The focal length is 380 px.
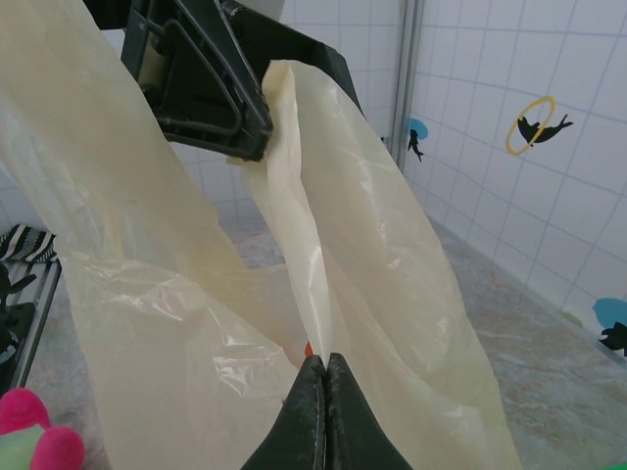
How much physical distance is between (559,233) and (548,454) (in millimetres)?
332

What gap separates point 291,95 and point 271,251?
59.6cm

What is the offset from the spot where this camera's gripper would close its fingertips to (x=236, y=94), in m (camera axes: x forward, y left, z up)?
(0.044, 0.031, 0.086)

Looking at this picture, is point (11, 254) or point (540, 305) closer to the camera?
point (540, 305)

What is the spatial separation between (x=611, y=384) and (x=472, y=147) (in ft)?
1.440

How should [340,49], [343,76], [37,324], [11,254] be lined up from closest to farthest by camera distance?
[343,76]
[37,324]
[11,254]
[340,49]

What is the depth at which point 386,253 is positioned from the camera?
146 millimetres

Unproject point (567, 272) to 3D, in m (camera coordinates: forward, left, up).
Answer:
(0.585, -0.386, -0.057)

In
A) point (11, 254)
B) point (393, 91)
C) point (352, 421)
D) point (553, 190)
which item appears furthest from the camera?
point (393, 91)

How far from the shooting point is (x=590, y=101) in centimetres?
51.0

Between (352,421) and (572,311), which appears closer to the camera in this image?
(352,421)

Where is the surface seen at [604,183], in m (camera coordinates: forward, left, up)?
(0.511, -0.388, 0.070)

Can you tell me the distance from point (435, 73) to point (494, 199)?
0.945 feet

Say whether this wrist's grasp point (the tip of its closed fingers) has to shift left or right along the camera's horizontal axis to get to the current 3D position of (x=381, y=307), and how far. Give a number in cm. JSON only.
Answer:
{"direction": "right", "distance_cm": 2.3}

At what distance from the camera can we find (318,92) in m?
0.141

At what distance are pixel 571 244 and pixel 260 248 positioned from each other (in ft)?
1.686

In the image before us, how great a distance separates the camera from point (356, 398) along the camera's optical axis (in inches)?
2.75

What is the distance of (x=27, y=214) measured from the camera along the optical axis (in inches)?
27.70

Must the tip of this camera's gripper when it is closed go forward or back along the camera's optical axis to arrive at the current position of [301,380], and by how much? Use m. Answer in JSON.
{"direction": "back", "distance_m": 0.017}

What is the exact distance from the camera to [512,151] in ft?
2.095

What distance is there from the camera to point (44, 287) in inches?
24.19

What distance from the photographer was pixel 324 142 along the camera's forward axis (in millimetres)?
146

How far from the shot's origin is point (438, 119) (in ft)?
2.608

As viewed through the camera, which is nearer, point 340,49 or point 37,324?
point 37,324

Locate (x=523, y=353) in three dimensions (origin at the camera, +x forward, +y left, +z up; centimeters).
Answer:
(50.5, -27.4, -15.7)

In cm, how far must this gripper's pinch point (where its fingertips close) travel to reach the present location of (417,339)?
6.5

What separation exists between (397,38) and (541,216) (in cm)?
47.6
